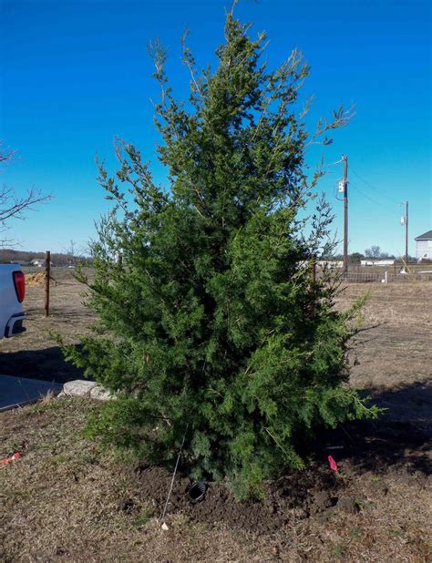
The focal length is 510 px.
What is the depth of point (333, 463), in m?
3.72
